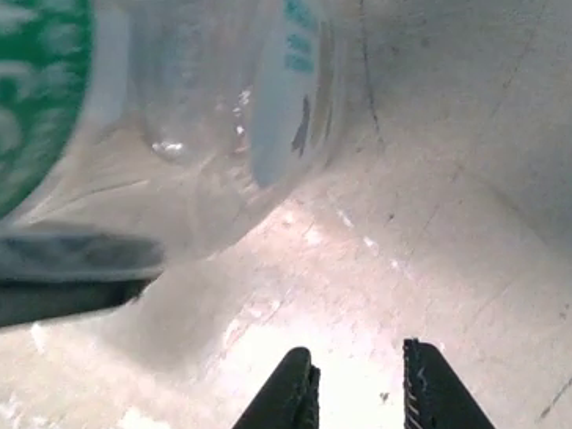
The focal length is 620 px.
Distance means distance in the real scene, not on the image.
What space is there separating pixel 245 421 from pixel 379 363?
10.4 cm

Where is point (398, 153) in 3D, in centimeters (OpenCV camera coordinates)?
(3.0, -1.6, 16.2)

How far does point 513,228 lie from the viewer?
158 mm

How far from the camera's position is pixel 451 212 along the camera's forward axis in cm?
16.1

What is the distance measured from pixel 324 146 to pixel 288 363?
87 millimetres

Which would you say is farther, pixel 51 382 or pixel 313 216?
pixel 51 382

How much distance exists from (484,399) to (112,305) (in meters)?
0.122

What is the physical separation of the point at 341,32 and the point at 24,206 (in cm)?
11.0

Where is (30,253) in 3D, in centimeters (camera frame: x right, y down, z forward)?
(-3.0, 0.5, 7.7)

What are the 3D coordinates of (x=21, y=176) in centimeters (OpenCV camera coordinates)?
(-2.6, -0.4, 6.4)

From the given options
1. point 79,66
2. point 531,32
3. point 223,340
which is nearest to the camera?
point 79,66

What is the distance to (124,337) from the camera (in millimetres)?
185

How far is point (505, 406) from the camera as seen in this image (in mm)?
166

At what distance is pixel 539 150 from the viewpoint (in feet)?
0.505

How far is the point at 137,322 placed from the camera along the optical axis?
0.602ft

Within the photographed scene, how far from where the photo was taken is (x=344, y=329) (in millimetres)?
172

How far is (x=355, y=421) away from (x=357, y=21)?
110 millimetres

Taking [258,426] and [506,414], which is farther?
[506,414]

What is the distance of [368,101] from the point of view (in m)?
0.161

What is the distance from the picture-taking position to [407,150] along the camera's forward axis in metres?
0.161

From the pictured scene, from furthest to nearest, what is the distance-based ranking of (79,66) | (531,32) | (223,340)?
(223,340) > (531,32) > (79,66)

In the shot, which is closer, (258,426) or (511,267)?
(258,426)

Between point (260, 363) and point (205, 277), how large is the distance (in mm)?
29
